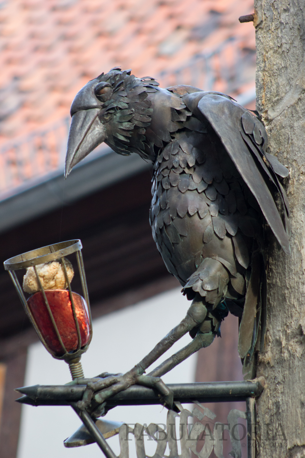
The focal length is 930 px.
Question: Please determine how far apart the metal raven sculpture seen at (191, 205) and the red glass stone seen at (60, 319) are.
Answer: 0.33 m.

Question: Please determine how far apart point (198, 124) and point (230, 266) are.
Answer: 0.29 m.

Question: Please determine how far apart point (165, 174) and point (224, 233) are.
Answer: 0.17 m.

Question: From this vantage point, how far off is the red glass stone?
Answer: 1.74 m.

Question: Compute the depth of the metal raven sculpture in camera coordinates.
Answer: 1.78 m.

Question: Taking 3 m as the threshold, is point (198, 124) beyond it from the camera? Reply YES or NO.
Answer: NO.

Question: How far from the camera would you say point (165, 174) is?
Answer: 1.83 m.

